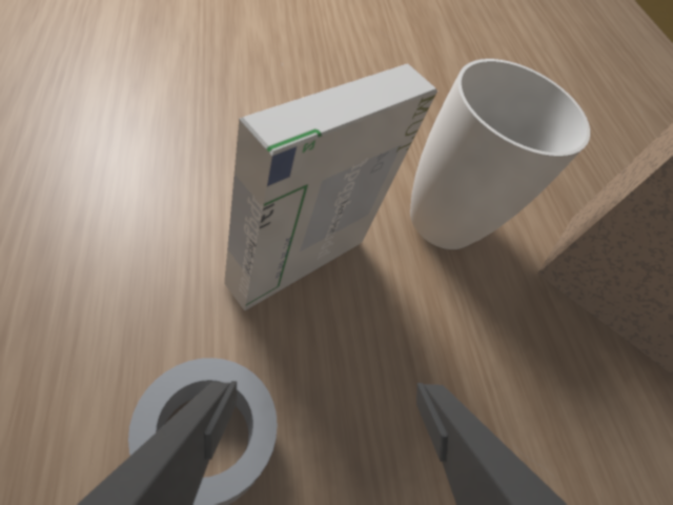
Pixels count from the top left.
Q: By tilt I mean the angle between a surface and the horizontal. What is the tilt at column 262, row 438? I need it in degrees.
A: 0
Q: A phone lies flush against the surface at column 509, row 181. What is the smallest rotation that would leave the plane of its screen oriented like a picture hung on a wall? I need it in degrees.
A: 1
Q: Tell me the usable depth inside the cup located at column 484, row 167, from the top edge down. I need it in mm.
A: 81
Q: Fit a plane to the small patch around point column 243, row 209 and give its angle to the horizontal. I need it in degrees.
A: 90
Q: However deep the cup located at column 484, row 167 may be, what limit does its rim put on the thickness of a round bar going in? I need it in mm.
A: 59
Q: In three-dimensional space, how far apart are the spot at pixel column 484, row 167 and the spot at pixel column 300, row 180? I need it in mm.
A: 88
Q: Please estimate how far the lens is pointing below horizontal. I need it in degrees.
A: 53
